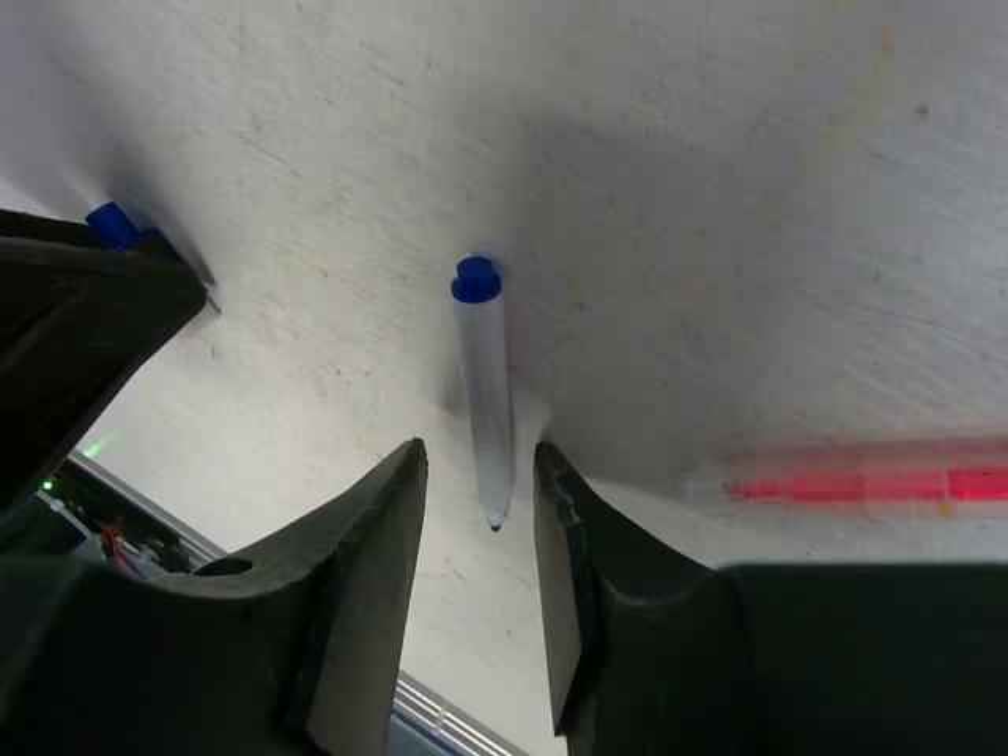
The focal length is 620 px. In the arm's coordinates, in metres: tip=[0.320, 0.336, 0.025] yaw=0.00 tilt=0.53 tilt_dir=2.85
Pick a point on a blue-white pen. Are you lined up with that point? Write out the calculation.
Blue-white pen: pixel (484, 396)
Where the gripper would land: (484, 447)
Gap right in the image ≈ 0.001 m
Gap up in the image ≈ 0.018 m
Image right, in the arm's axes = (cos(yaw), sin(yaw)) = (cos(0.00), sin(0.00)) = (1.000, 0.000)
Image up, in the arm's axes = (-sin(yaw), cos(yaw)) = (0.000, 1.000)
Move = gap right × image right + gap up × image up = 0.001 × (1.000, 0.000) + 0.018 × (0.000, 1.000) = (0.001, 0.018) m
Target = tip + move = (0.320, 0.336) + (0.001, 0.018) = (0.321, 0.354) m
Length of the move = √(0.001² + 0.018²) = 0.018 m
Lined up (within 0.02 m)? 0.018 < 0.02, so yes
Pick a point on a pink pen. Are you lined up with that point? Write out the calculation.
Pink pen: pixel (851, 481)
Where the gripper would land: (484, 447)
Gap right in the image ≈ 0.073 m
Gap up in the image ≈ 0.031 m (measured in the arm's xy plane; from this camera angle, the point appears below the landing spot)
Image right, in the arm's axes = (cos(yaw), sin(yaw)) = (cos(0.00), sin(0.00)) = (1.000, 0.000)
Image up, in the arm's axes = (-sin(yaw), cos(yaw)) = (0.000, 1.000)
Move = gap right × image right + gap up × image up = 0.073 × (1.000, 0.000) + 0.031 × (0.000, 1.000) = (0.073, 0.031) m
Target = tip + move = (0.320, 0.336) + (0.073, 0.031) = (0.393, 0.367) m
Length of the move = √(0.073² + 0.031²) = 0.079 m
Lined up (within 0.02 m)? 0.079 ≥ 0.02, so no
